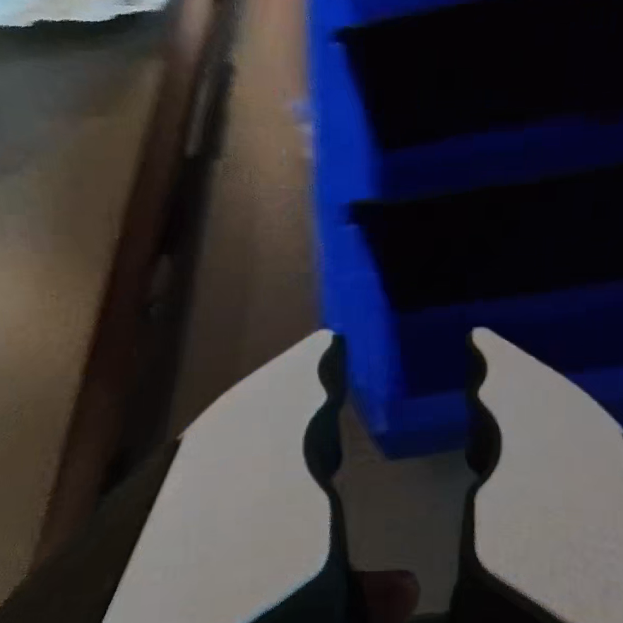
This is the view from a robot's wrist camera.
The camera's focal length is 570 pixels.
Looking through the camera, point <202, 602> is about 6.8 cm away.
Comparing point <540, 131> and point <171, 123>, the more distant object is point <171, 123>.
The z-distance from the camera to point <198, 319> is 33.1 cm.
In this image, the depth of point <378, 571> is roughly 22.5 cm.
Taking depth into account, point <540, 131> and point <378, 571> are 25.7 cm apart.
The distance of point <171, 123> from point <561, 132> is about 24.0 cm.
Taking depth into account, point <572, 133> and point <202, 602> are 32.9 cm apart.
